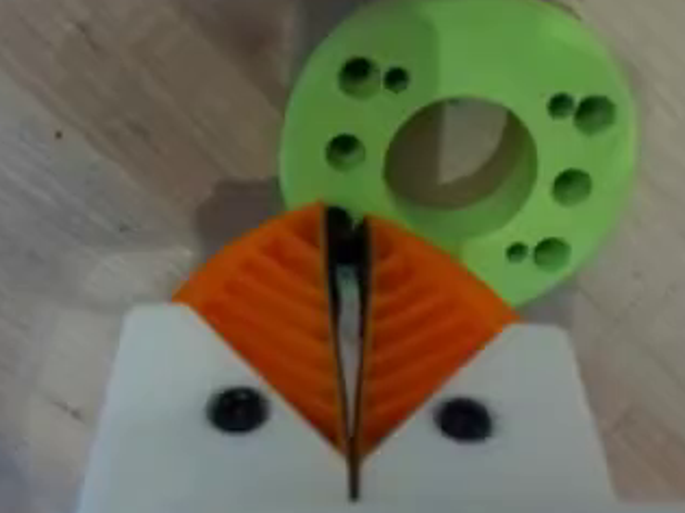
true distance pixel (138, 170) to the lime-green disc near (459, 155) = 3 in
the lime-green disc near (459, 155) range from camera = 8 in
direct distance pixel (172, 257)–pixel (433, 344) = 4 in
